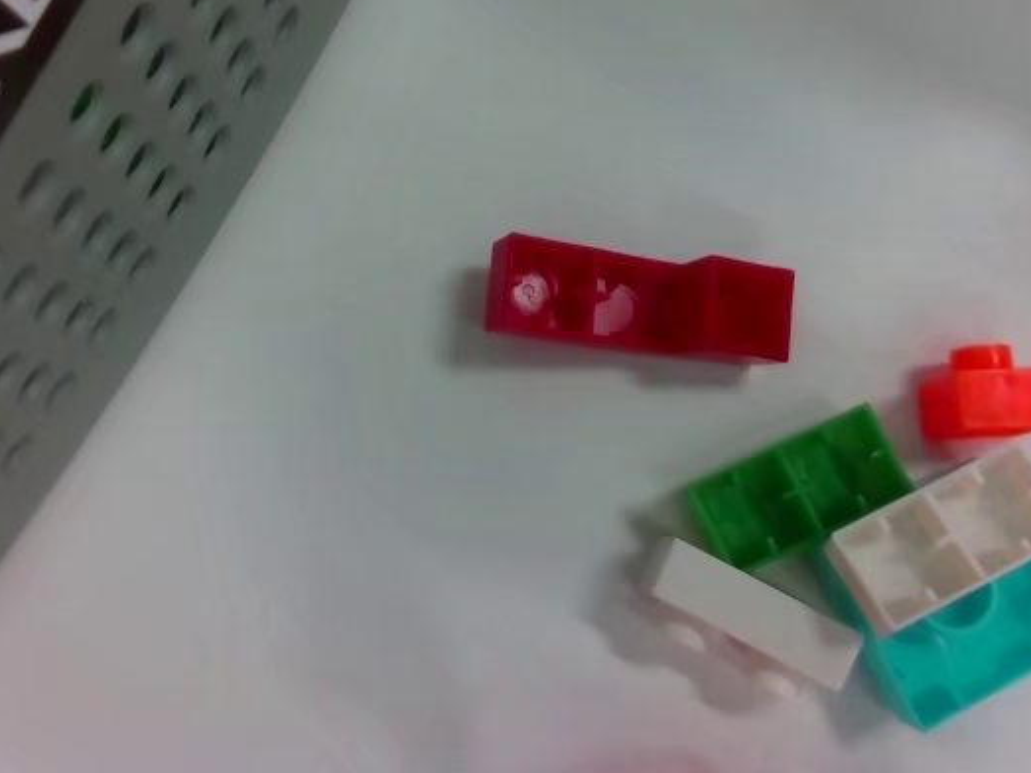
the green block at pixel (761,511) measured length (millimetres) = 32
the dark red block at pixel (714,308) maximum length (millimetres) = 49
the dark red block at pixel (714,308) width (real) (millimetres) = 16
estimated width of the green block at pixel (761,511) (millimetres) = 16
